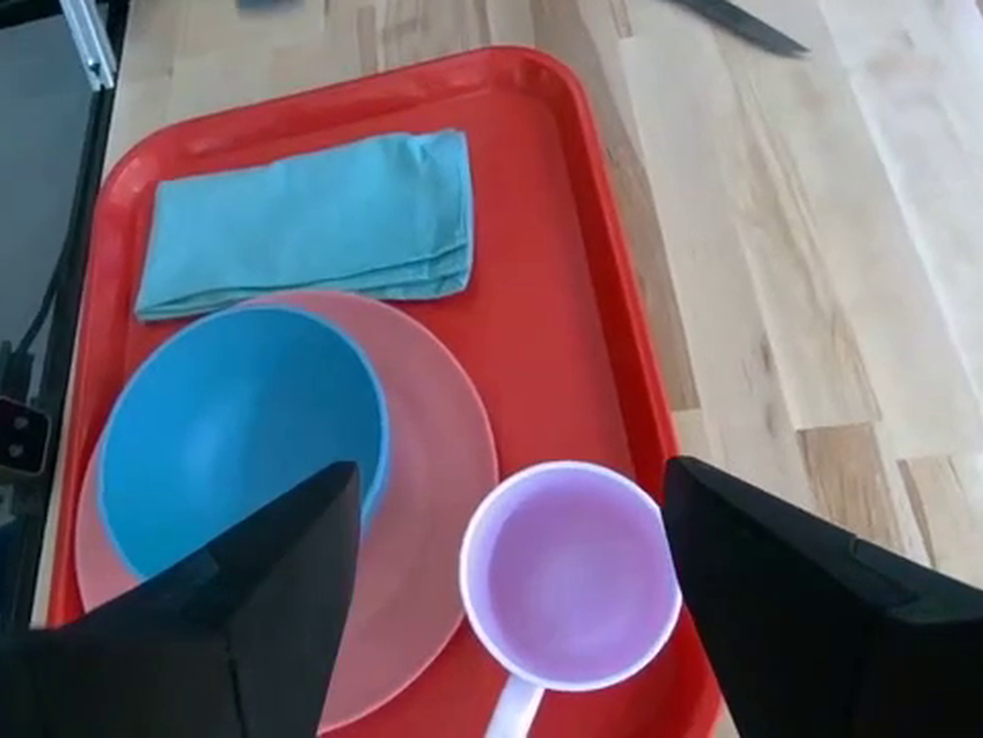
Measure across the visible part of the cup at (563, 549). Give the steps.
Actual size ≈ 8.5 cm
Edges: (549, 464), (587, 689)
Size in pixels = sqrt((587 - 549)^2 + (689 - 464)^2) = 228 px
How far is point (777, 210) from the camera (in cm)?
40.1
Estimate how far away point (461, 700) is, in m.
0.328
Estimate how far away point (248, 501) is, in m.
0.378
